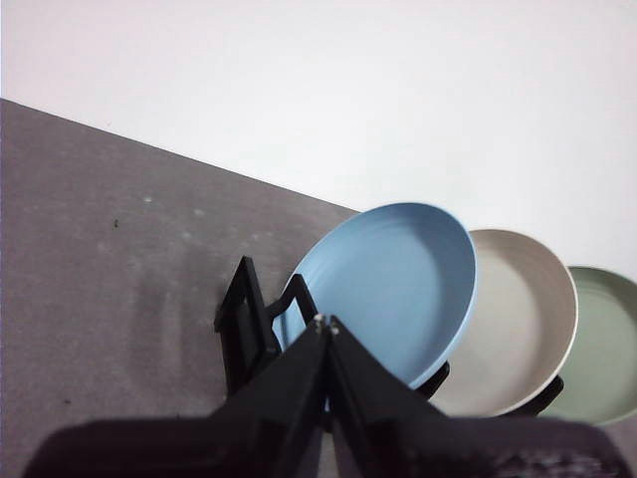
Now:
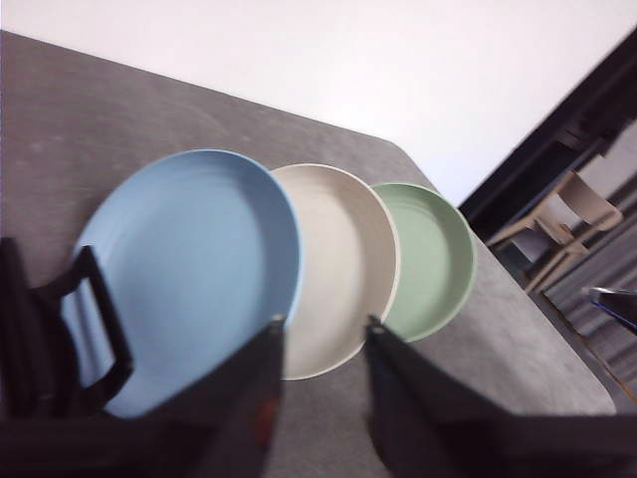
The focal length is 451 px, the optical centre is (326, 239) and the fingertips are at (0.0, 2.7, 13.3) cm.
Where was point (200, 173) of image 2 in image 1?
[388, 225]
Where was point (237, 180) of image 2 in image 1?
[420, 229]
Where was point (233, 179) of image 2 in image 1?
[416, 229]
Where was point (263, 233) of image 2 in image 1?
[440, 274]
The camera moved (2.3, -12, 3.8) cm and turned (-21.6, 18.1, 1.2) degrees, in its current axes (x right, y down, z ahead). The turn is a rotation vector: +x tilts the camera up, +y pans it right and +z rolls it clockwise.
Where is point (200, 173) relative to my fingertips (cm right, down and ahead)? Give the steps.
Match in image 1: (388, 225)
Lens distortion: small
Corrected for the turn = (388, 225) rotated by (21.6, -18.1, -1.2) degrees = (239, 42)
Parallax in y = 42 - 173 = -131 px
Pixels from centre = 42 - 239 = -197 px
Depth = (focal length * move down - pixels from centre * move ahead) / parallax = (451 * (-12) - (-197) * 3.8) / (-131) = (-5412 - (-748.6)) / (-131) = -4663.4 / (-131) = 35.6 cm
Right of the camera = (x - centre x) * depth / focal length = (200 - 326) * 35.6 / 451 = -9.9 cm
Down from the camera = (y - centre y) * depth / focal length = (173 - 239) * 35.6 / 451 = -5.2 cm
From the fingertips = (right, down, depth) - fingertips = (-9.9, -5.2, 35.6) - (0.0, 2.7, 13.3) = (-9.9, -7.9, 22.3) cm
Would closing now pinch that exact spot? no
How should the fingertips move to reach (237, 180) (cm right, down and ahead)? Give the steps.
Match in image 1: (420, 229)
Lens distortion: small
Corrected for the turn = (420, 229) rotated by (21.6, -18.1, -1.2) degrees = (274, 48)
Parallax in y = 48 - 180 = -132 px
Pixels from centre = 48 - 239 = -191 px
Depth = (focal length * move down - pixels from centre * move ahead) / parallax = (451 * (-12) - (-191) * 3.8) / (-132) = (-5412 - (-725.8)) / (-132) = -4686.2 / (-132) = 35.5 cm
Right of the camera = (x - centre x) * depth / focal length = (237 - 326) * 35.5 / 451 = -7.0 cm
Down from the camera = (y - centre y) * depth / focal length = (180 - 239) * 35.5 / 451 = -4.6 cm
From the fingertips = (right, down, depth) - fingertips = (-7.0, -4.6, 35.5) - (0.0, 2.7, 13.3) = (-7.0, -7.3, 22.2) cm
Would closing now pinch that exact spot? no
